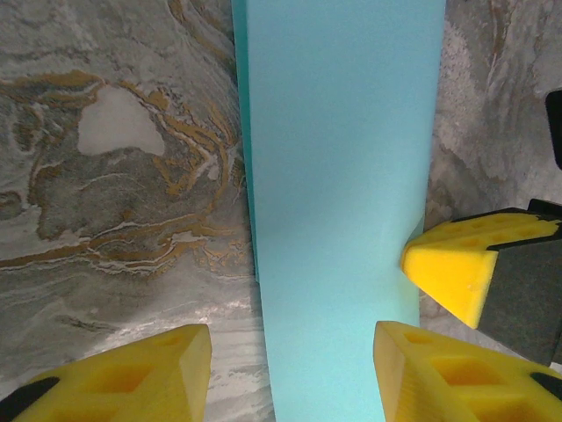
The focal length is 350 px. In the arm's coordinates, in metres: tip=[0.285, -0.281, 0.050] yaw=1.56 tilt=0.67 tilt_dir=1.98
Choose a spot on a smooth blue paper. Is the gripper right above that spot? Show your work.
Smooth blue paper: at (344, 72)
Going straight down, the gripper lands at: (232, 296)
Error right in the image ≈ 0.046 m
Error up in the image ≈ 0.079 m
Image right, in the arm's axes = (cos(yaw), sin(yaw)) = (cos(1.56), sin(1.56)) = (0.011, 1.000)
Image up, in the arm's axes = (-sin(yaw), cos(yaw)) = (-1.000, 0.011)
Move = error right * image right + error up * image up = 0.046 * (0.011, 1.000) + 0.079 * (-1.000, 0.011) = (-0.078, 0.047) m
Goal = tip + move = (0.285, -0.281) + (-0.078, 0.047) = (0.207, -0.234) m
Length of the move = sqrt((-0.078)^2 + 0.047^2) = 0.091 m
Lined up (within 0.02 m)? 0.091 >= 0.02, so no
